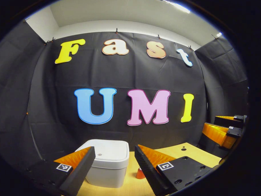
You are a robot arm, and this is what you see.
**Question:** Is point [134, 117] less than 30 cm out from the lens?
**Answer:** No.

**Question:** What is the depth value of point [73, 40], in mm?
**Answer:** 596 mm.

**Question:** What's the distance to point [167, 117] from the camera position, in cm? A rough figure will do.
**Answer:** 73 cm.

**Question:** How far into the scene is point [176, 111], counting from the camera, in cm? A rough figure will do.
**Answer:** 74 cm.

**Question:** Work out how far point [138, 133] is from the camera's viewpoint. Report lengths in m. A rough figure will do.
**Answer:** 0.70 m.

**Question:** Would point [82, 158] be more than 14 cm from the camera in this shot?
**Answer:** No.

